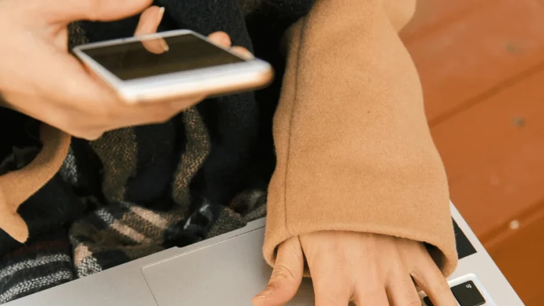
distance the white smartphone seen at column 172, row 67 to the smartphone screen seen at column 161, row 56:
1.0 inches
